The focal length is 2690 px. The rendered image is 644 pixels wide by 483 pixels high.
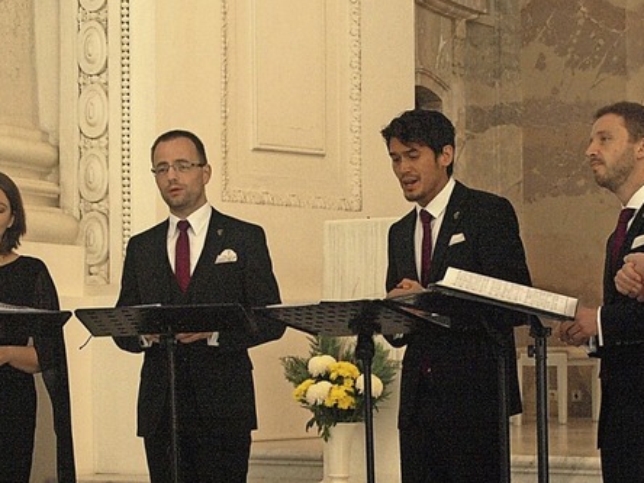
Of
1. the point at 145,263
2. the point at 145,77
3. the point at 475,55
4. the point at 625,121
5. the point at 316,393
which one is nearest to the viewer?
the point at 625,121

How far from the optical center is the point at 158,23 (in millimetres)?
15090

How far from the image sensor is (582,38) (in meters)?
22.6

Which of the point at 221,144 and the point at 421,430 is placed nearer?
the point at 421,430

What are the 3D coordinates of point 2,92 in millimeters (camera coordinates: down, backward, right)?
(-822, -14813, -1759)

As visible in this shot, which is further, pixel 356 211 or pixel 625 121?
pixel 356 211

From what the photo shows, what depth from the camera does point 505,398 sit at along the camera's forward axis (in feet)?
26.1

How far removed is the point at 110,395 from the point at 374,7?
3797mm

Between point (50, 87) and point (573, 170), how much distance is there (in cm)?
794

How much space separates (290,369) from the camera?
43.2 ft

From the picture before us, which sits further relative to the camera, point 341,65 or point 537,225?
point 537,225

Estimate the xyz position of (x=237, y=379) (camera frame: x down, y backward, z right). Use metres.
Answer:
(0.50, -9.68, -0.31)

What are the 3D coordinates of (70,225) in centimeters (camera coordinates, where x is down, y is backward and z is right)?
(-9, -1506, -141)

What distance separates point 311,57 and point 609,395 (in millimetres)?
8594

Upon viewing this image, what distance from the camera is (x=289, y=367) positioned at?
13.3 meters

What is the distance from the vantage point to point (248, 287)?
9876 mm

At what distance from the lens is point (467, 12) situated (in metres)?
22.0

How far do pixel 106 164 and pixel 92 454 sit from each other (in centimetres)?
170

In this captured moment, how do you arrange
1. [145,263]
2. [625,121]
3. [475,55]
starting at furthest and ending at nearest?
1. [475,55]
2. [145,263]
3. [625,121]

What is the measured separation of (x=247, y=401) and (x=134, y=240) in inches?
34.6

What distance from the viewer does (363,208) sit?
1684cm

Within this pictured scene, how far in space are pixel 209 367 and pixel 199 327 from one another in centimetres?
82

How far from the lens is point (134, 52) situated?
15.1 meters
